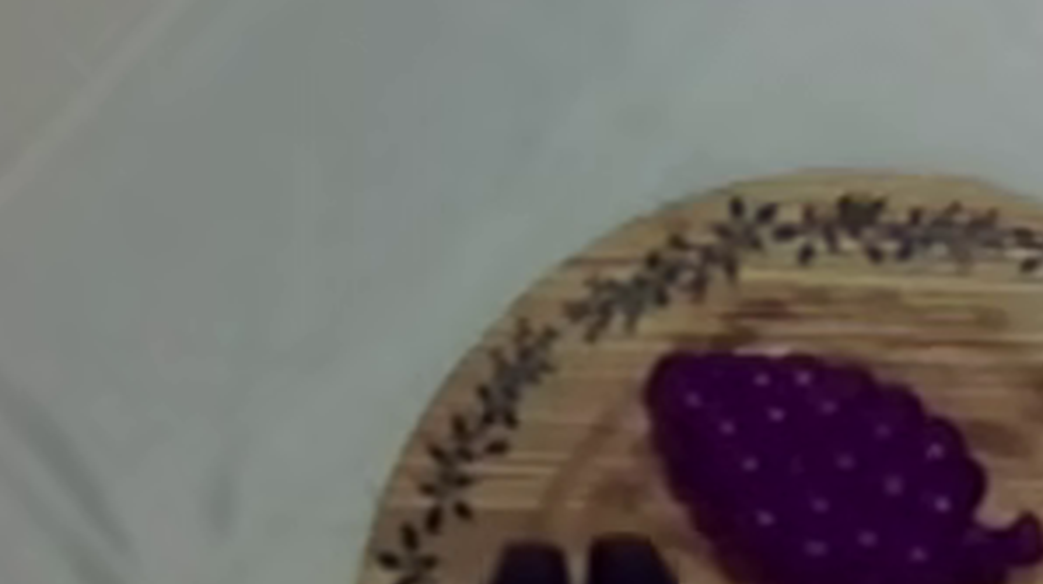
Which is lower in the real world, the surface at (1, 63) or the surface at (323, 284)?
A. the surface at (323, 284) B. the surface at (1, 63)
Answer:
A
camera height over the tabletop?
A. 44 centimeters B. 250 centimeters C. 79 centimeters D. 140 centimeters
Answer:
A
